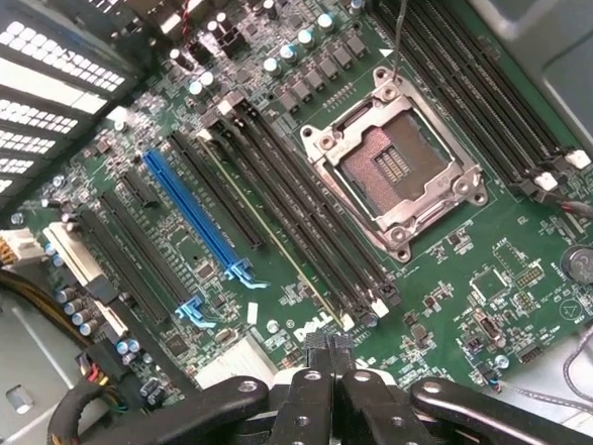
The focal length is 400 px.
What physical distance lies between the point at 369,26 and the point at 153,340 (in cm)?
24.1

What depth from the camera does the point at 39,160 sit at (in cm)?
26.3

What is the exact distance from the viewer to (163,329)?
0.881ft

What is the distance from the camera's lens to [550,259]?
232 millimetres

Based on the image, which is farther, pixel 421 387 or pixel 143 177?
pixel 143 177

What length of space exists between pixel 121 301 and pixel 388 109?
0.676 feet

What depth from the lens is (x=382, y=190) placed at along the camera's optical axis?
0.24m

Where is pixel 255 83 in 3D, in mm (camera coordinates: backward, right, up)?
(-250, -26, 88)

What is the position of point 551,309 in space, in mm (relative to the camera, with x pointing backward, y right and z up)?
(-233, 152, -52)

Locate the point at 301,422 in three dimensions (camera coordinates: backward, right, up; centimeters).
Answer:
(-8.3, 0.1, -4.2)

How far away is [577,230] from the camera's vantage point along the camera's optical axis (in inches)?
9.01

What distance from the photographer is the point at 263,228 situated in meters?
0.25

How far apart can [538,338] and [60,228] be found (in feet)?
1.02

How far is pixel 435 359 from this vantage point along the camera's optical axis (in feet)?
0.80

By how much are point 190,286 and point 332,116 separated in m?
0.14

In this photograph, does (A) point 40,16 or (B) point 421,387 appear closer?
(B) point 421,387

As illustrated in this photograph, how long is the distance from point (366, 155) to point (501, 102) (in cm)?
8.3

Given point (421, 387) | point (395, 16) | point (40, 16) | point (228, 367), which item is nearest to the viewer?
point (421, 387)

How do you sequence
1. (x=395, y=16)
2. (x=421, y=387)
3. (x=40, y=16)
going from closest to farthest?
(x=421, y=387) → (x=40, y=16) → (x=395, y=16)

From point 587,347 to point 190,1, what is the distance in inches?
12.94

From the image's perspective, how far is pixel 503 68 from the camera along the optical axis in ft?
0.75

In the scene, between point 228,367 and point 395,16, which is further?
point 228,367

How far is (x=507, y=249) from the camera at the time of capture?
23.5cm
